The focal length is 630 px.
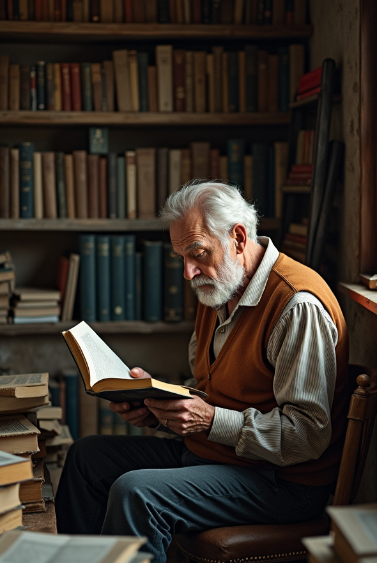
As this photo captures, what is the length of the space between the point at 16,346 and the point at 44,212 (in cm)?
67

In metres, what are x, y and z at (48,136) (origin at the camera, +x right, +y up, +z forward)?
(-0.67, 0.70, 3.04)

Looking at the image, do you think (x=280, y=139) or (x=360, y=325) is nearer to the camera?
(x=360, y=325)

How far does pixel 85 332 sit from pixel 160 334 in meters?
1.38

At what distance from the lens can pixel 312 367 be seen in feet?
5.18

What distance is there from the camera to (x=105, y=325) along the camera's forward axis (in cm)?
288

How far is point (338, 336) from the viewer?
1.67 metres

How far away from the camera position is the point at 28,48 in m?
2.96

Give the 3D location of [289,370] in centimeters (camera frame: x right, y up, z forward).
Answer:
(26, -23, 162)

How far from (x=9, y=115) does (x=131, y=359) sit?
1.27m

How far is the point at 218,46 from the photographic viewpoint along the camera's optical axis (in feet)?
9.83

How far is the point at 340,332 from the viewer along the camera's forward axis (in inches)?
65.8

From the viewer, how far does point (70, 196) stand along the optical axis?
2.88 m

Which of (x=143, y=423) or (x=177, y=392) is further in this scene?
(x=143, y=423)

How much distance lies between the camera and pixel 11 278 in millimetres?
2847

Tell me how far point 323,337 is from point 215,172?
1471 mm

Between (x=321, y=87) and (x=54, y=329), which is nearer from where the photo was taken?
(x=321, y=87)

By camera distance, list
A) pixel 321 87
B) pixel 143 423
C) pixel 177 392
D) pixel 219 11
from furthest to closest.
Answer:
pixel 219 11 > pixel 321 87 > pixel 143 423 > pixel 177 392

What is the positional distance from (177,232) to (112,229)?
3.50ft

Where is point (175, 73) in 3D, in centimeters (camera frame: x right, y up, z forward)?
(-6, 93, 284)

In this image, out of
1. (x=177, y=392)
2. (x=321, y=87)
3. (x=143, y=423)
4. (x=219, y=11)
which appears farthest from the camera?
(x=219, y=11)

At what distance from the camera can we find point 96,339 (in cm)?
179

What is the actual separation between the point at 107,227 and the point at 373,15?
141 cm
